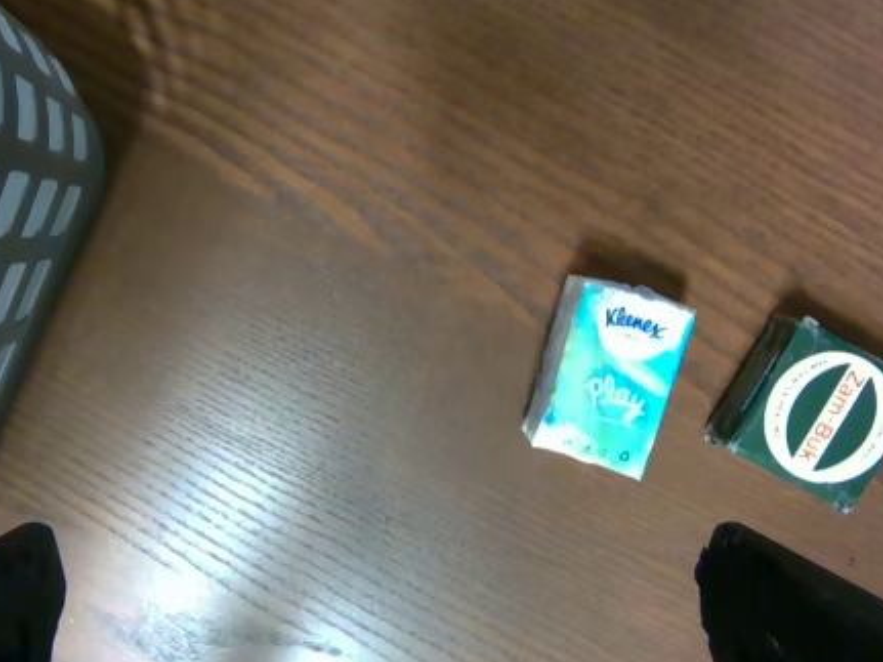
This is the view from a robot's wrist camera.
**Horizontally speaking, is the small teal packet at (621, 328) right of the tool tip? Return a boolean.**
true

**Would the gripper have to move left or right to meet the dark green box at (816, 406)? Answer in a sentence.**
To bring the tool in line with the dark green box at (816, 406), nudge it right.

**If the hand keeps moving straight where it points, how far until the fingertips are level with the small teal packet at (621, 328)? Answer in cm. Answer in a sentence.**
For the fingertips to be even with the small teal packet at (621, 328), the arm must advance 17.5 cm.

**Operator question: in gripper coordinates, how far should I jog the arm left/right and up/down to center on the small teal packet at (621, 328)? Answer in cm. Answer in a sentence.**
The alignment correction needed for the small teal packet at (621, 328) in gripper coordinates is 10.2 cm to the right and 4.9 cm down.

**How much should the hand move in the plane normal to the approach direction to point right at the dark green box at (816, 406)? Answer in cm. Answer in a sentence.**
Aligning the claw with the dark green box at (816, 406) in the tool frame takes 18.6 cm to the right and 8.0 cm down.

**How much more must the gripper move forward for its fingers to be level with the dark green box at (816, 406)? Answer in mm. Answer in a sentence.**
Ignoring sideways offset, the dark green box at (816, 406) is ahead of the fingertips along the tool axis by 164 mm.

